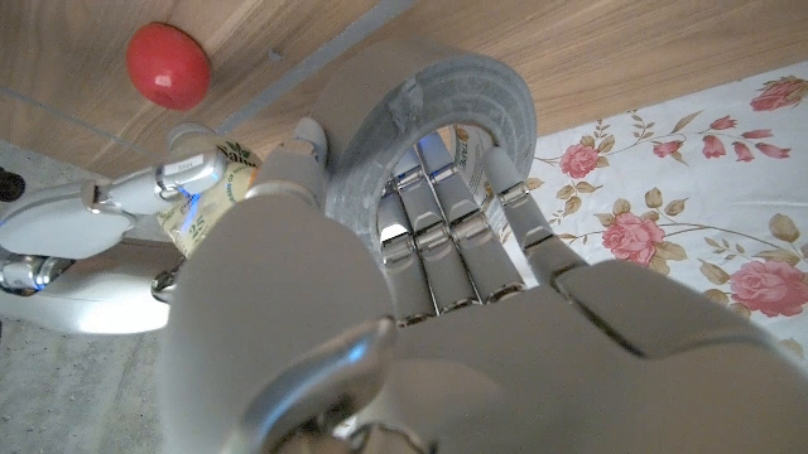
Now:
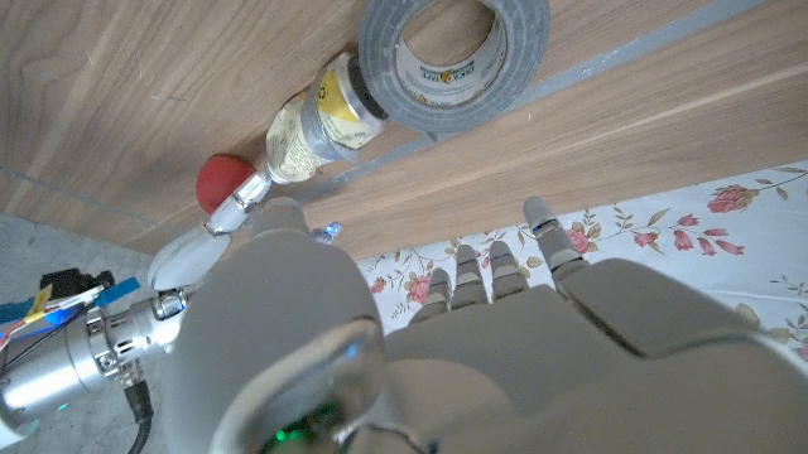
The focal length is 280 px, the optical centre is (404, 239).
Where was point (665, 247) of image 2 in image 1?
[691, 156]
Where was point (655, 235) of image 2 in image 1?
[680, 143]
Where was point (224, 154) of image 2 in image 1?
[160, 22]
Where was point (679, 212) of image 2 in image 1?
[714, 114]
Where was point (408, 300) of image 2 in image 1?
hidden
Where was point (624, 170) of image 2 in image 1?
[651, 55]
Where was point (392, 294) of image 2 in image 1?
hidden
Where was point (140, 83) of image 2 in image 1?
out of view
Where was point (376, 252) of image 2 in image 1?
hidden
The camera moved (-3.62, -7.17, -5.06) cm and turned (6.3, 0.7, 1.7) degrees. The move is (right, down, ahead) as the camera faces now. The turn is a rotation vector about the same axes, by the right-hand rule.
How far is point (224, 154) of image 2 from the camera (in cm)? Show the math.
Match in image 1: (160, 22)
Lens distortion: small, but non-square pixels can throw off triangulation
Depth ≈ 37.9 cm
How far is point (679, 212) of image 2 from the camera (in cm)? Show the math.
Match in image 1: (714, 114)
Lens distortion: small, but non-square pixels can throw off triangulation
Depth ≈ 39.1 cm
